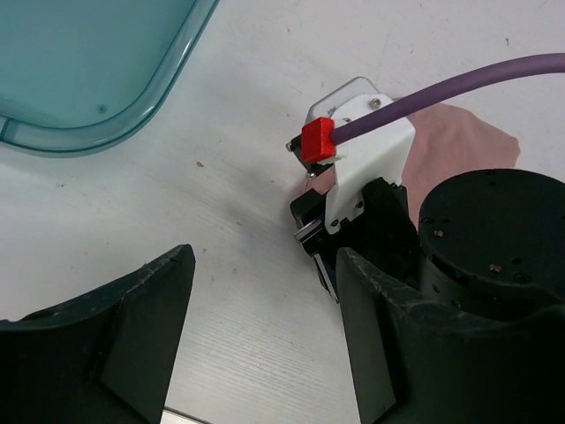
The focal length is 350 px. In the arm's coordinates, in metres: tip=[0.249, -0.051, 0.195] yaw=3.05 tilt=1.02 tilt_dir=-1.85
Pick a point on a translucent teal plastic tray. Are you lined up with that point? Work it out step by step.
Translucent teal plastic tray: pixel (89, 66)
Spot straight below the gripper: (215, 253)
Gap right in the image: about -0.116 m
Gap up in the image: about 0.165 m
Image right, in the arm's axes = (cos(yaw), sin(yaw)) = (cos(3.05), sin(3.05)) = (-0.996, 0.091)
Image up, in the arm's axes = (-sin(yaw), cos(yaw)) = (-0.091, -0.996)
Move = gap right * image right + gap up * image up = -0.116 * (-0.996, 0.091) + 0.165 * (-0.091, -0.996) = (0.101, -0.175) m
Goal = tip + move = (0.249, -0.051) + (0.101, -0.175) = (0.350, -0.226) m
Distance to move = sqrt(0.101^2 + (-0.175)^2) = 0.202 m
Lined up (within 0.02 m)? 0.202 >= 0.02, so no
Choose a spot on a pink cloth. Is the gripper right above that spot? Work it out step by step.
Pink cloth: pixel (454, 143)
Spot straight below the gripper: (215, 253)
Gap right in the image: about 0.268 m
Gap up in the image: about 0.125 m
Image right, in the arm's axes = (cos(yaw), sin(yaw)) = (cos(3.05), sin(3.05)) = (-0.996, 0.091)
Image up, in the arm's axes = (-sin(yaw), cos(yaw)) = (-0.091, -0.996)
Move = gap right * image right + gap up * image up = 0.268 * (-0.996, 0.091) + 0.125 * (-0.091, -0.996) = (-0.278, -0.100) m
Goal = tip + move = (0.249, -0.051) + (-0.278, -0.100) = (-0.029, -0.151) m
Distance to move = sqrt((-0.278)^2 + (-0.100)^2) = 0.295 m
Lined up (within 0.02 m)? 0.295 >= 0.02, so no
